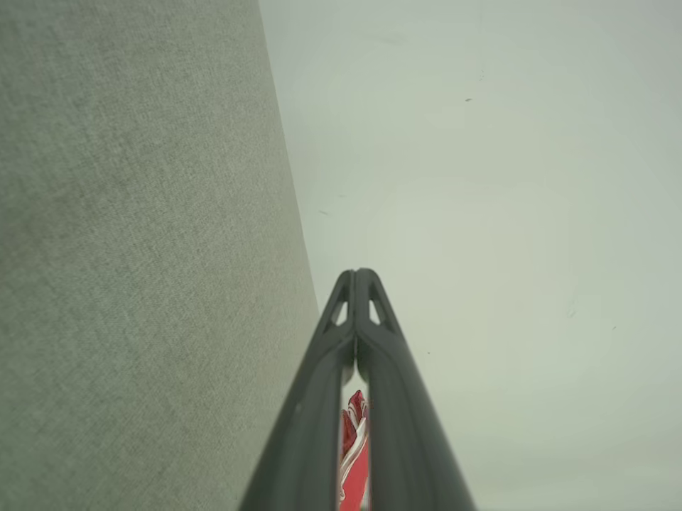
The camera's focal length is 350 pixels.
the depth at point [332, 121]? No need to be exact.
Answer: ~50 cm
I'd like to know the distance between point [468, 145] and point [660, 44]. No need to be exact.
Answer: ~25 cm
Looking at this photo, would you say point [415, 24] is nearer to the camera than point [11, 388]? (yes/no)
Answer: no
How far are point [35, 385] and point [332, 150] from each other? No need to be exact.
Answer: ~45 cm
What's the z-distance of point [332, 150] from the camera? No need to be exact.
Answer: ~51 cm
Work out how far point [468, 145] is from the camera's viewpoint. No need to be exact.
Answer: ~48 cm
